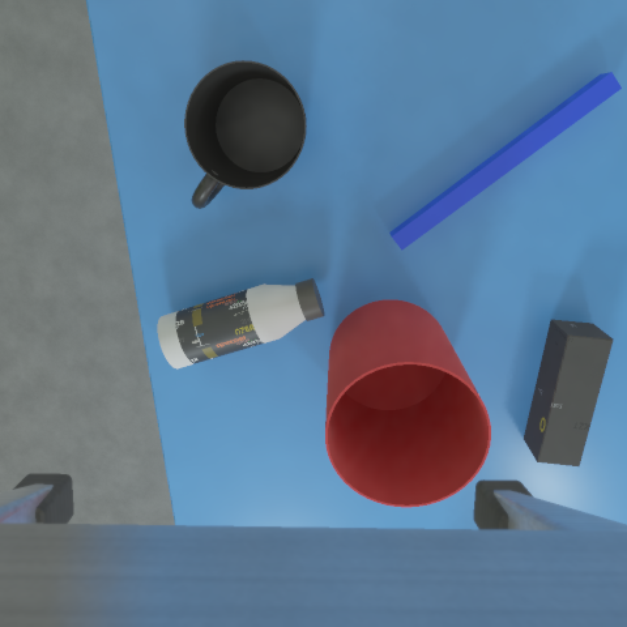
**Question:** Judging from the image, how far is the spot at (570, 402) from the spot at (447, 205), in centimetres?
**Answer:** 17.2 cm

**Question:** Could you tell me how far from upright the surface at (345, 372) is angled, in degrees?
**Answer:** 0 deg

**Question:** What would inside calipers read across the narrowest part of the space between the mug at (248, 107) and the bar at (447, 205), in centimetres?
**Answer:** 8.8 cm

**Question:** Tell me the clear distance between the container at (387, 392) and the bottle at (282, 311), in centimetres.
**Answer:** 1.8 cm

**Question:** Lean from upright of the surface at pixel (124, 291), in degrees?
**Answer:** 90 deg

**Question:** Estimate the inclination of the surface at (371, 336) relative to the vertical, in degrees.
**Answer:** 1 deg

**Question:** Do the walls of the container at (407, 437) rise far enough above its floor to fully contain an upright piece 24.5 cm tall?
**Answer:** No

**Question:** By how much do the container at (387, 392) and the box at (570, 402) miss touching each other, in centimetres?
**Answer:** 7.0 cm

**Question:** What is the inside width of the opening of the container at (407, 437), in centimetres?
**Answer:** 9.5 cm

